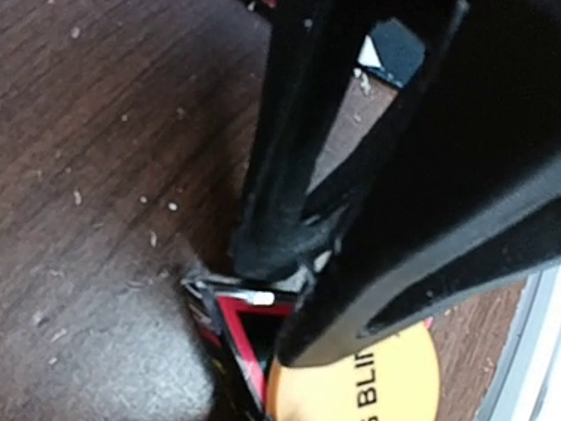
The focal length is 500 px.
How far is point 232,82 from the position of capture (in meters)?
0.117

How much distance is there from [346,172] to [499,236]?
0.036 metres

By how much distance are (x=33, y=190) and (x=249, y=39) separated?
0.213 feet

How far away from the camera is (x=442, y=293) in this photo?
0.280ft

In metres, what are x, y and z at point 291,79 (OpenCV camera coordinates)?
(0.002, -0.021, 0.079)

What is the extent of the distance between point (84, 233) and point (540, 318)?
0.165 meters

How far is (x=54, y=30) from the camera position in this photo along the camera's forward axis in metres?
0.095

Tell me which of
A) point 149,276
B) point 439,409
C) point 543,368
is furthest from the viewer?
point 543,368

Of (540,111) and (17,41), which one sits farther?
(17,41)

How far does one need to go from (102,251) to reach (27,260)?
1.5 centimetres

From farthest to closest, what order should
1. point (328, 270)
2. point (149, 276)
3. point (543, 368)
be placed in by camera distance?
point (543, 368) > point (149, 276) > point (328, 270)

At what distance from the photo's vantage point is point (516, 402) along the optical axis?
6.21 inches

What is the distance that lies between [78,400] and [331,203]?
0.214ft

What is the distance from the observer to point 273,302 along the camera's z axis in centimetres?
10.5

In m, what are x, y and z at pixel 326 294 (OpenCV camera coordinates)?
(0.007, 0.013, 0.076)

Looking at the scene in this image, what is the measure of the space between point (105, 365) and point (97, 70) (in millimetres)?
60

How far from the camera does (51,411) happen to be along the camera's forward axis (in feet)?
0.271

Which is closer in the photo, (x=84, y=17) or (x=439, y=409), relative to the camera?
(x=84, y=17)

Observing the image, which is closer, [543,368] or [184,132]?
[184,132]

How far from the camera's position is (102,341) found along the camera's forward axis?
0.091m

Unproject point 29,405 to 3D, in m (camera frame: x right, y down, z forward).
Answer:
(-0.047, 0.036, 0.081)

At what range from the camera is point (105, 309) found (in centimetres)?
9.2

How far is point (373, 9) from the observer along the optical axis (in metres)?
0.075
